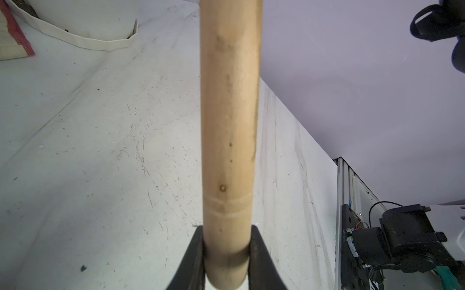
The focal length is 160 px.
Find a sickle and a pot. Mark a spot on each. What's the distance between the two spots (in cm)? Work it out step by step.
Sickle: at (229, 125), depth ≈ 5.5 cm
Pot: at (83, 37), depth ≈ 23.6 cm
Difference in the image plane ≈ 25.1 cm
Depth difference = 23.6 − 5.5 = 18.1 cm
Total distance = √(difference in the image plane² + depth difference²) = √(25.1² + 18.1²) = 30.9 cm
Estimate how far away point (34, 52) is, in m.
0.20
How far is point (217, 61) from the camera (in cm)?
5.1
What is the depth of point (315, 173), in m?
0.45
